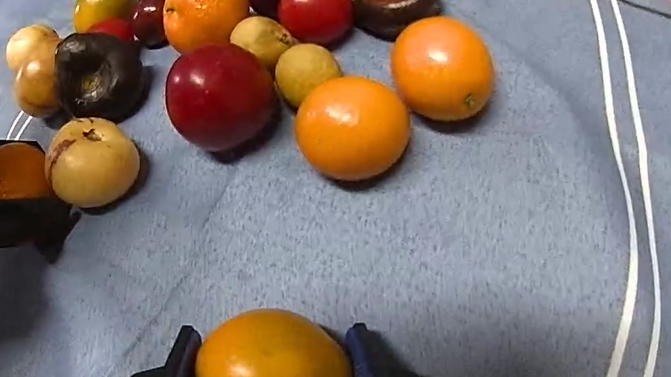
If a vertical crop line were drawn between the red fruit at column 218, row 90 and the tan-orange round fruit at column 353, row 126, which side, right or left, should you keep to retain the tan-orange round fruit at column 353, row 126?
Right.
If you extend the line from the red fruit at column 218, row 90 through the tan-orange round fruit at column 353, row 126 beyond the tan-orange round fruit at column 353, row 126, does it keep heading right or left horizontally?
Right.
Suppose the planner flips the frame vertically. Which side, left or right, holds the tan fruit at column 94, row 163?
Left.
